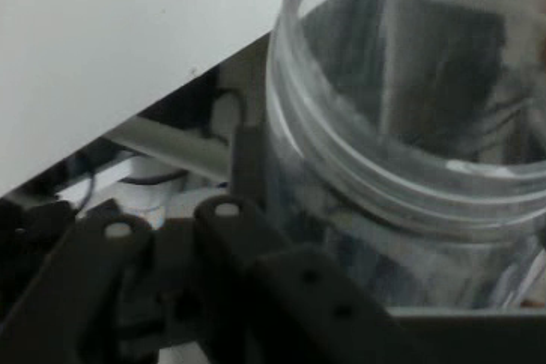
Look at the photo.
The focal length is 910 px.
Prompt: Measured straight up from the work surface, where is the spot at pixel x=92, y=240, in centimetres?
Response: 22.8 centimetres

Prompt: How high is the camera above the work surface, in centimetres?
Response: 31.9 centimetres

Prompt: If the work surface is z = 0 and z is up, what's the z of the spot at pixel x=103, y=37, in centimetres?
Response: 0.0 centimetres

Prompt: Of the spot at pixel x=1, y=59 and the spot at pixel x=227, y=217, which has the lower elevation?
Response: The spot at pixel x=1, y=59

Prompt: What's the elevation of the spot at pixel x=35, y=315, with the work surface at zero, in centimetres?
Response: 23.7 centimetres

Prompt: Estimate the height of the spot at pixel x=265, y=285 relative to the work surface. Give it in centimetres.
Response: 26.1 centimetres

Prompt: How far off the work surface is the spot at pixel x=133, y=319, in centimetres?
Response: 23.5 centimetres

